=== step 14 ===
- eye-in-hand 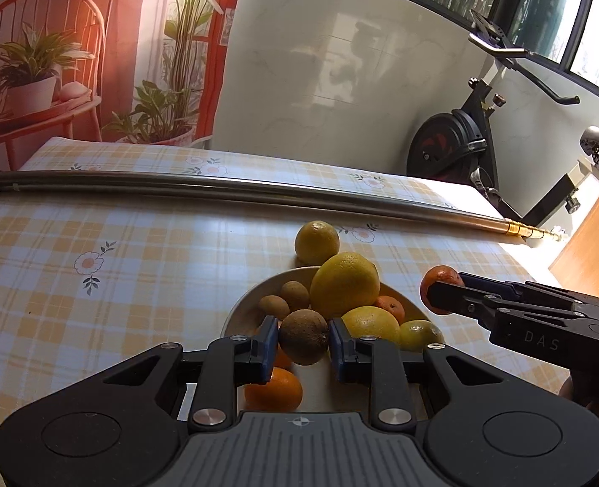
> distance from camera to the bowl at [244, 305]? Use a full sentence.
Looking through the camera, the bowl at [244, 305] is about 0.242 m away.
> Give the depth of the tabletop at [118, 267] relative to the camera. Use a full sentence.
Seen from the camera, the tabletop at [118, 267] lies at a depth of 0.264 m.
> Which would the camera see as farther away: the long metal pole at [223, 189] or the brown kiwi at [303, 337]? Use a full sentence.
Between the long metal pole at [223, 189] and the brown kiwi at [303, 337], the more distant from the lens is the long metal pole.
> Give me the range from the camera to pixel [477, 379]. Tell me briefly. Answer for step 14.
The z-distance from the camera to pixel [477, 379] is 0.074 m.
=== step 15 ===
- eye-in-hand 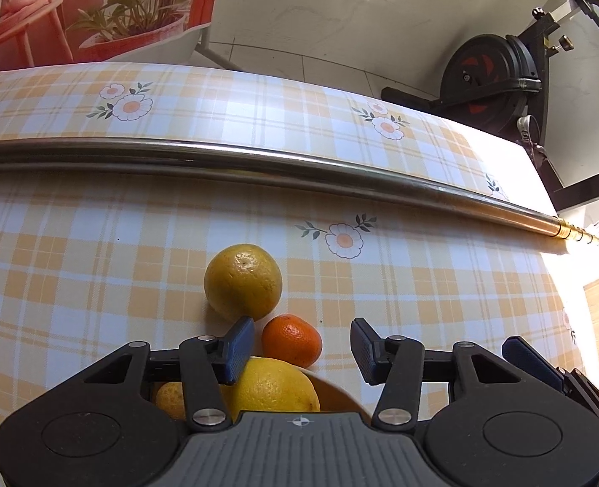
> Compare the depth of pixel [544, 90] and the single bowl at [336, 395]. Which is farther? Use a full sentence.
In this photo, of pixel [544, 90] and the single bowl at [336, 395], the more distant one is pixel [544, 90].
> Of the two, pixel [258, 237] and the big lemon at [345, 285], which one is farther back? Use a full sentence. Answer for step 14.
Between pixel [258, 237] and the big lemon at [345, 285], the more distant from the lens is pixel [258, 237].
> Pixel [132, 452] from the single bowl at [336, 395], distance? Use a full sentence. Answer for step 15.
A straight line from pixel [132, 452] to the single bowl at [336, 395] would be 0.139 m long.
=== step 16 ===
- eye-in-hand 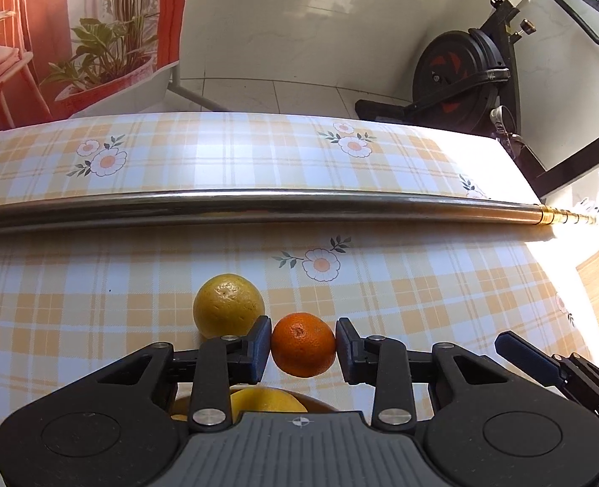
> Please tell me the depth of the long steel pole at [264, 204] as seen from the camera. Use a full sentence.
The long steel pole at [264, 204] has a depth from the camera of 0.244 m.
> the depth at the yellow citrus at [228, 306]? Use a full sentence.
The yellow citrus at [228, 306] lies at roughly 0.177 m from the camera.
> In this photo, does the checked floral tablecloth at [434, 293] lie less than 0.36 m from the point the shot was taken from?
yes
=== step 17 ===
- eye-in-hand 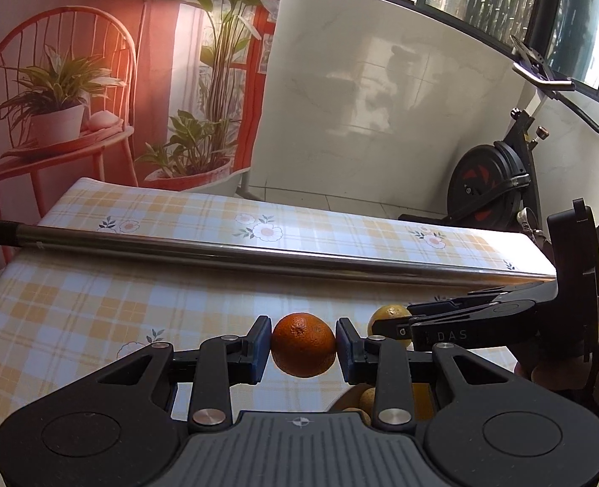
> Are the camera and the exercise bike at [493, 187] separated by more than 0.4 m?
yes
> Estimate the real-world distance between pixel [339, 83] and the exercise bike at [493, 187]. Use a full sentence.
The estimated distance from the exercise bike at [493, 187] to pixel [339, 83] is 0.776 m.
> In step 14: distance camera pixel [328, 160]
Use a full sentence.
Seen from the camera, pixel [328, 160] lies at a depth of 1.611 m.
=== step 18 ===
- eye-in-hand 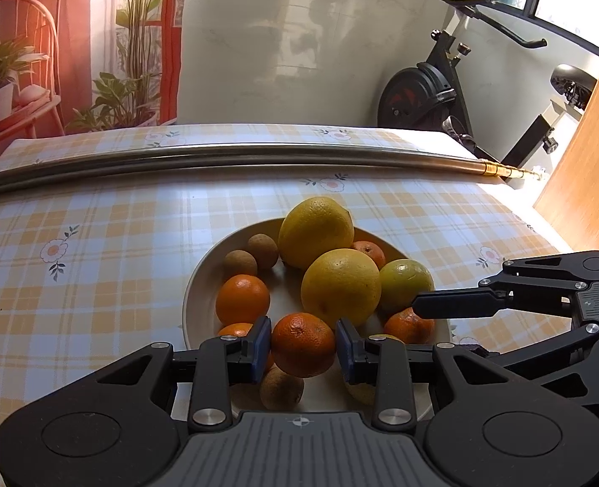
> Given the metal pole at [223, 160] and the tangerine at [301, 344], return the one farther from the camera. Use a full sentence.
Comparing the tangerine at [301, 344] and the metal pole at [223, 160], the more distant object is the metal pole.
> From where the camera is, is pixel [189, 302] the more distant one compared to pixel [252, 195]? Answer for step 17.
no
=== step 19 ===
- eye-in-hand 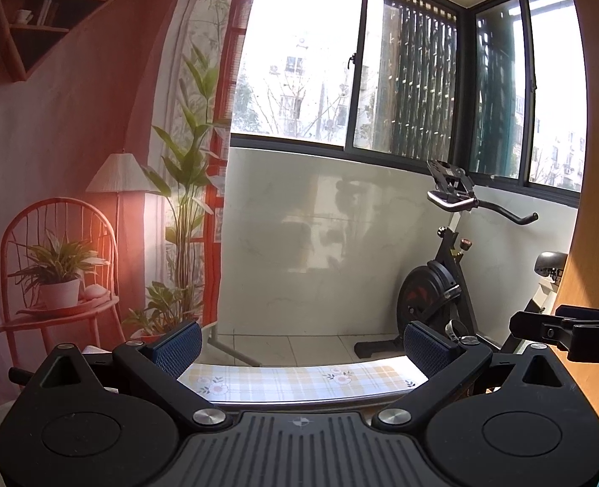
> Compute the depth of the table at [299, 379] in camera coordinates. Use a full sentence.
From where the picture was taken, the table at [299, 379] is about 0.636 m away.
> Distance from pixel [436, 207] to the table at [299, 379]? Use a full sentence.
Between the table at [299, 379] and pixel [436, 207], the distance is 1.408 m.
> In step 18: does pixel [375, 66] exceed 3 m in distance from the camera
no
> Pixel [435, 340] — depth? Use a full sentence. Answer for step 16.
By my estimate, pixel [435, 340] is 0.238 m from the camera.
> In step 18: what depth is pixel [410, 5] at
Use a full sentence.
The estimated depth of pixel [410, 5] from the camera is 1.164 m.
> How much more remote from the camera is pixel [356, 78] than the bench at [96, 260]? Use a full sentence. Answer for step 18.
The front-to-back separation from the bench at [96, 260] back to pixel [356, 78] is 1.196 m.
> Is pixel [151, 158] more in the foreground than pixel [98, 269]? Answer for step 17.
no
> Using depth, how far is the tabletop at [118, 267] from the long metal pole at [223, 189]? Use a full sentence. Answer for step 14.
The tabletop at [118, 267] and the long metal pole at [223, 189] are 0.158 m apart.
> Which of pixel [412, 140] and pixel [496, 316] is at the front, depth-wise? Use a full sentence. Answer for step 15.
Comparing how far pixel [412, 140] and pixel [496, 316] are from the camera, the nearer is pixel [496, 316].
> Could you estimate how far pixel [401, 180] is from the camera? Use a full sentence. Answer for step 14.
Relative to the camera, pixel [401, 180] sits at a depth of 0.574 m.
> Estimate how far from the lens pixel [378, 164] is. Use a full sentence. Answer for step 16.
The estimated depth of pixel [378, 164] from the camera is 0.340 m.
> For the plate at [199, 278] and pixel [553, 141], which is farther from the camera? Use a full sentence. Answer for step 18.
Comparing how far the plate at [199, 278] and pixel [553, 141] are from the camera, the farther is pixel [553, 141].
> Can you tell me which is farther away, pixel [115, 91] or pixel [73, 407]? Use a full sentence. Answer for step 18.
Out of pixel [115, 91] and pixel [73, 407], the one further from the camera is pixel [115, 91].
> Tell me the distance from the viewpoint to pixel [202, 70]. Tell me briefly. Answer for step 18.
Pixel [202, 70] is at a depth of 1.180 m.
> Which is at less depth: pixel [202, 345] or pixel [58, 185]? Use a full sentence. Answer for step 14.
Out of pixel [202, 345] and pixel [58, 185], closest to the camera is pixel [202, 345].
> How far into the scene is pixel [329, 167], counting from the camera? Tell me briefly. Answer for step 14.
The distance between the lens and pixel [329, 167] is 0.539 m.
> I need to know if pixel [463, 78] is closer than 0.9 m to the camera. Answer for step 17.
no
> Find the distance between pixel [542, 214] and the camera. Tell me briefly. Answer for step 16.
The camera sees pixel [542, 214] at a depth of 0.339 m.
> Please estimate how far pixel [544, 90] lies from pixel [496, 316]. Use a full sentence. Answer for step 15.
The actual distance between pixel [544, 90] and pixel [496, 316] is close to 0.910 m.
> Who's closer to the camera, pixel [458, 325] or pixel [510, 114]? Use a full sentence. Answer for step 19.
Of pixel [510, 114] and pixel [458, 325], the one nearer the lens is pixel [458, 325].
